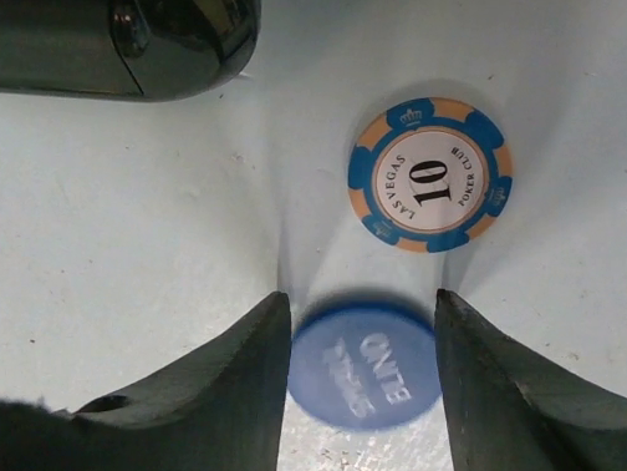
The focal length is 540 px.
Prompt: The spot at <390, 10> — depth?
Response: Approximately 4.4 inches.

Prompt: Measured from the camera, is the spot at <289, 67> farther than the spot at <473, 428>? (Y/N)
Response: Y

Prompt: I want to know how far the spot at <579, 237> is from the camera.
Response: It's roughly 5.3 inches from the lens.

